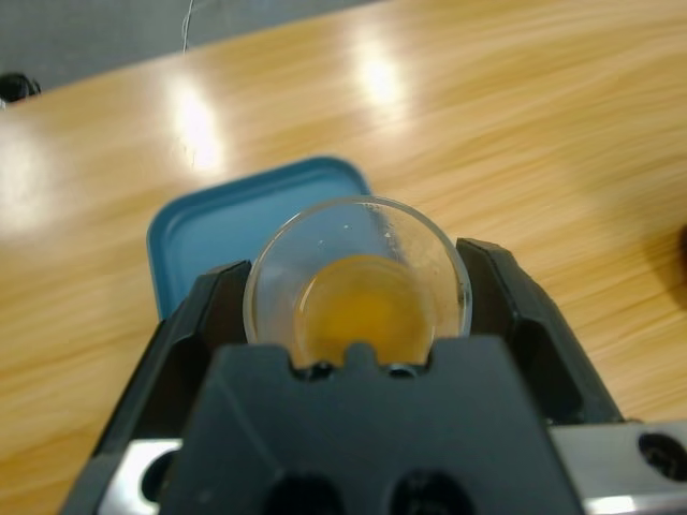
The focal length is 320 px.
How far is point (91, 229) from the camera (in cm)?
25.2
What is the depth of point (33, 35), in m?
1.438
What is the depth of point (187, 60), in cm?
30.4
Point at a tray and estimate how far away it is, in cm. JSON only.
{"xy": [209, 230], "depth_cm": 24.9}
